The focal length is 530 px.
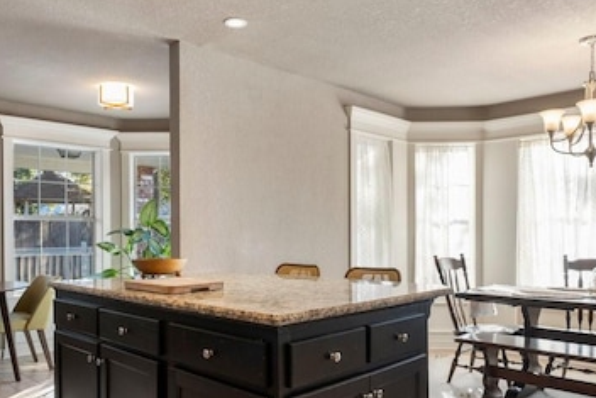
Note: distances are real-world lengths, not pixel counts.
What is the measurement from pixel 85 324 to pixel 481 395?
2858mm

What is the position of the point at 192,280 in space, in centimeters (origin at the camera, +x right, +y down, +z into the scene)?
(-50, 39, 247)

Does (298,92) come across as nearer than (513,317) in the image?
Yes

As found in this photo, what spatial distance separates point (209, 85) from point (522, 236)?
11.4ft

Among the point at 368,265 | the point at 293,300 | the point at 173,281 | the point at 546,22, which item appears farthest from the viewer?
the point at 368,265

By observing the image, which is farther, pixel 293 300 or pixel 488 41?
pixel 488 41

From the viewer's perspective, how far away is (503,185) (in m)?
5.61

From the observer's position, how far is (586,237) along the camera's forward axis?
16.5 feet

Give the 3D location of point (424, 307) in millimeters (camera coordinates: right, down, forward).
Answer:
(536, 469, 2295)

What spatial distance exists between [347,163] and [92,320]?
2.97 meters

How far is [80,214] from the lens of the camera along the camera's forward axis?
5633mm

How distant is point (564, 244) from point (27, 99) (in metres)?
5.30

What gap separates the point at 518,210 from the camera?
5444 mm

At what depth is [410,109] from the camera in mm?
5817

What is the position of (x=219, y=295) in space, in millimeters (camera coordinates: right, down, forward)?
(-332, 405, 2178)

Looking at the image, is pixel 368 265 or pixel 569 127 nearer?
pixel 569 127

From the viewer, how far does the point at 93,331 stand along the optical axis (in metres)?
2.46

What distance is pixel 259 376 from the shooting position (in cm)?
169

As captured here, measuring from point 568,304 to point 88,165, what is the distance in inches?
186

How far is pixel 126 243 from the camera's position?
568 cm

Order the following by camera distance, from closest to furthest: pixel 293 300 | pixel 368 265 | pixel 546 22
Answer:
pixel 293 300 → pixel 546 22 → pixel 368 265

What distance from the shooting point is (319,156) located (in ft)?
15.2

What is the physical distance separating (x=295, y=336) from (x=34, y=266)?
4.46m
